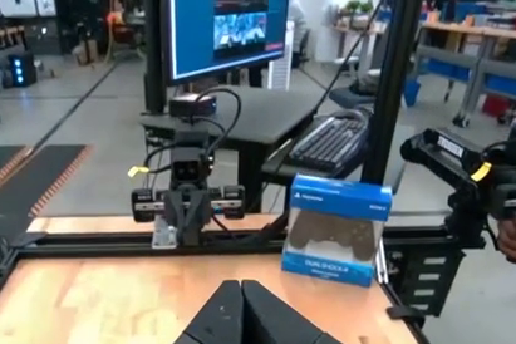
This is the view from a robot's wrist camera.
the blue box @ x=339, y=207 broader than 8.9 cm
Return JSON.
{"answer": true}
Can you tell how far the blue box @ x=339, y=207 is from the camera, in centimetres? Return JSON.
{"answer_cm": 72.3}
